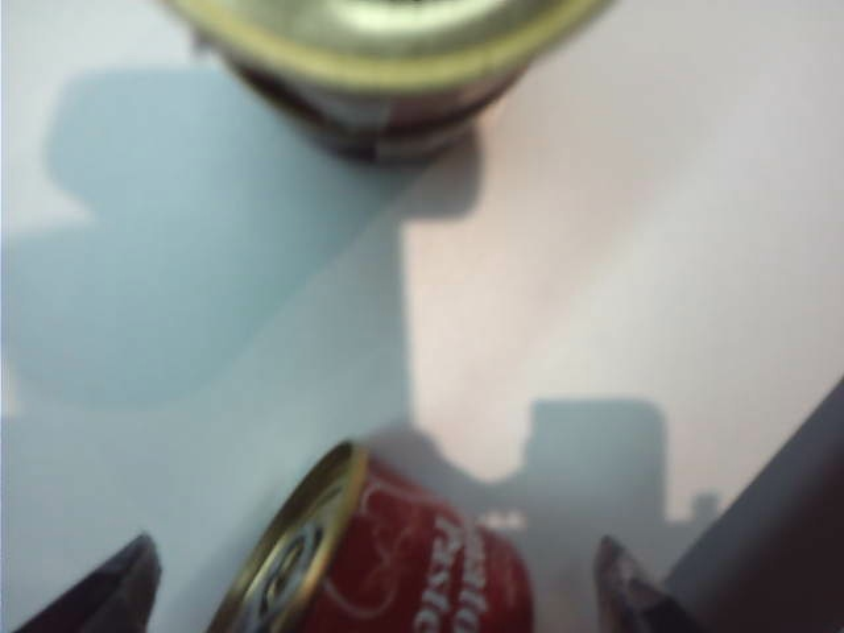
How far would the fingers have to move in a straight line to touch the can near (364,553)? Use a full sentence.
The gap from the gripper tips to the can near (364,553) is around 0.008 meters.
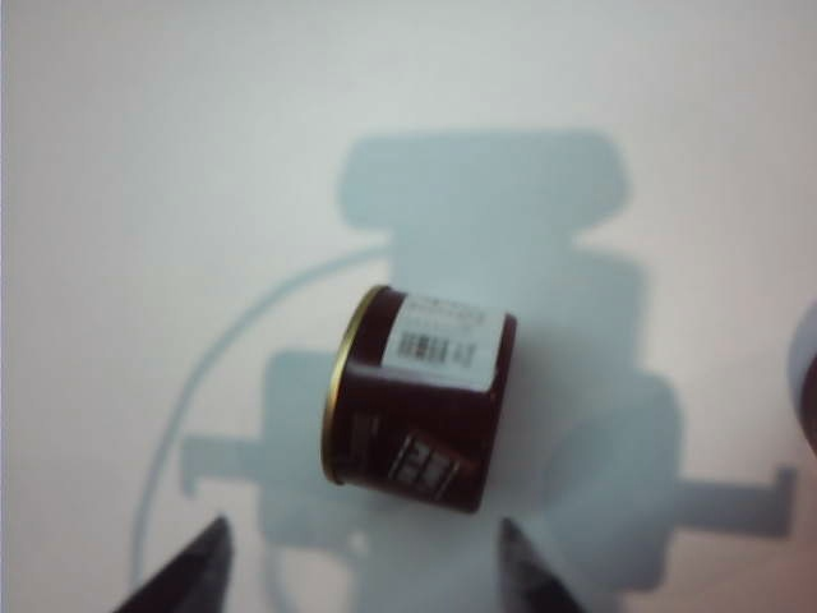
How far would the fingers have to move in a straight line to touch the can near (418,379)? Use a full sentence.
The gap from the gripper tips to the can near (418,379) is around 0.039 meters.
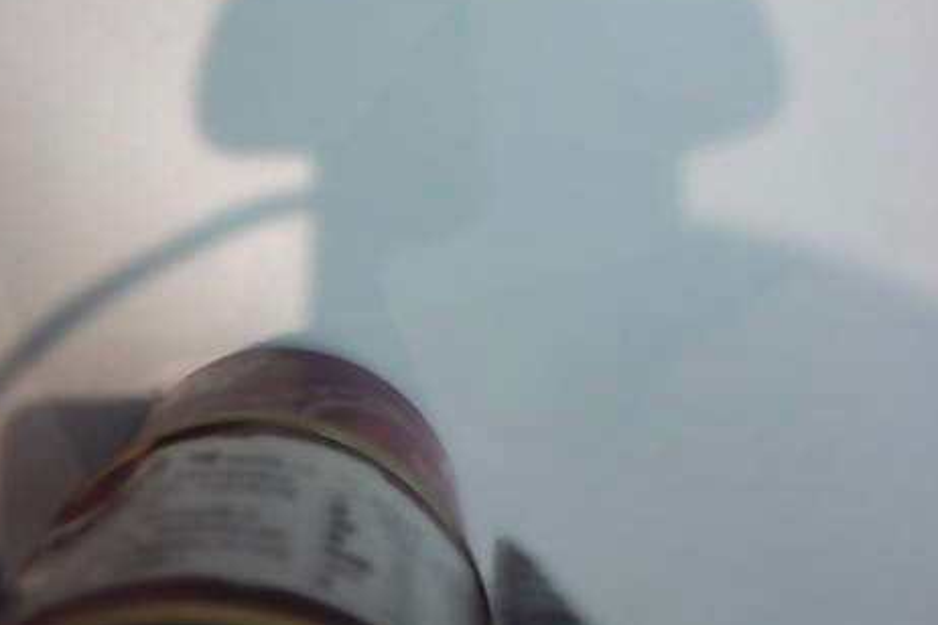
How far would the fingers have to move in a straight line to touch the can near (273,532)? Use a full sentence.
The gap from the gripper tips to the can near (273,532) is around 0.019 meters.
